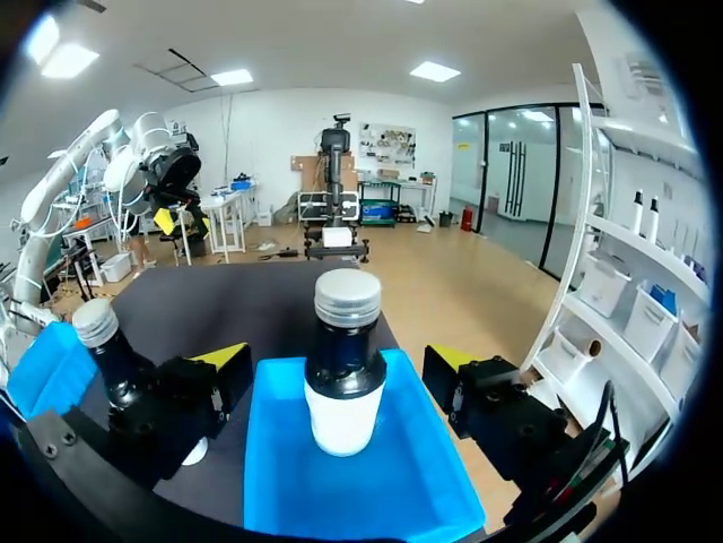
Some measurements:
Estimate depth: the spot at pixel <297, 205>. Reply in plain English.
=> 13.0 feet from the camera.
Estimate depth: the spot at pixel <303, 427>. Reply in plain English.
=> 0.7 feet from the camera.
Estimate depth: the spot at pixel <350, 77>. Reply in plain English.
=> 10.1 feet from the camera.
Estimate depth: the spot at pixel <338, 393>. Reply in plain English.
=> 0.5 feet from the camera.
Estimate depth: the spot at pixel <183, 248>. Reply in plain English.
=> 7.9 feet from the camera.
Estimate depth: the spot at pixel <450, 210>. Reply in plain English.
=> 15.4 feet from the camera.
